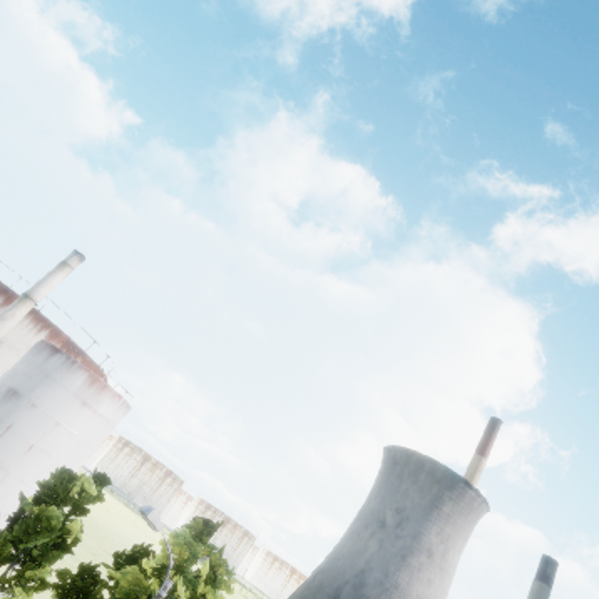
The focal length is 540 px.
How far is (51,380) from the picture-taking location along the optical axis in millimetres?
62415

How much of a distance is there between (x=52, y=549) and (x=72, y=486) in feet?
10.6

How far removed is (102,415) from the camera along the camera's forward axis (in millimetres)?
64762

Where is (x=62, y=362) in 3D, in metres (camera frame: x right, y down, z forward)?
(-24.67, 6.18, 63.29)

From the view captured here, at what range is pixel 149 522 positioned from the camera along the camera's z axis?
716 inches

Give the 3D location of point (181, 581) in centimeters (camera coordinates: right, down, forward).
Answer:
(-418, 1058, 2260)

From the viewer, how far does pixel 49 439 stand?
61.3m

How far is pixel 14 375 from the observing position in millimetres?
63506

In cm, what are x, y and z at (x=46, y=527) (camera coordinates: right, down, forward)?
(-1291, 1176, 3208)

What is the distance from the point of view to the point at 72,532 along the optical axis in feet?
107

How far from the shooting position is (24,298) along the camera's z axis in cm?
5947

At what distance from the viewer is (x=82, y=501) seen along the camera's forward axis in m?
33.0

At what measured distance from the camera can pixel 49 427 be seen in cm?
6135
